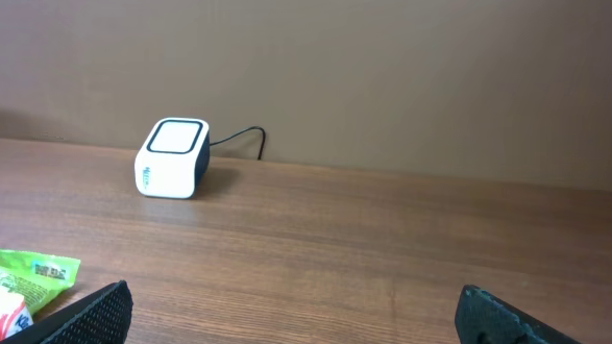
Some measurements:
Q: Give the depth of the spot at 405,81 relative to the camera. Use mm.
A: Depth: 558 mm.
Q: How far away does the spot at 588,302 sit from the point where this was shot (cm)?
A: Somewhere near 35.6 cm.
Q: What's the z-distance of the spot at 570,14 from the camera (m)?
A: Maybe 0.496 m.
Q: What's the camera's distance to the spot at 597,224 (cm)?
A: It's roughly 49.8 cm from the lens.
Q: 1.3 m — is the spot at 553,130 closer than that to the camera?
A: yep
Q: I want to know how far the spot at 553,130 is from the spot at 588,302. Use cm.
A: Somewhere around 31.7 cm.
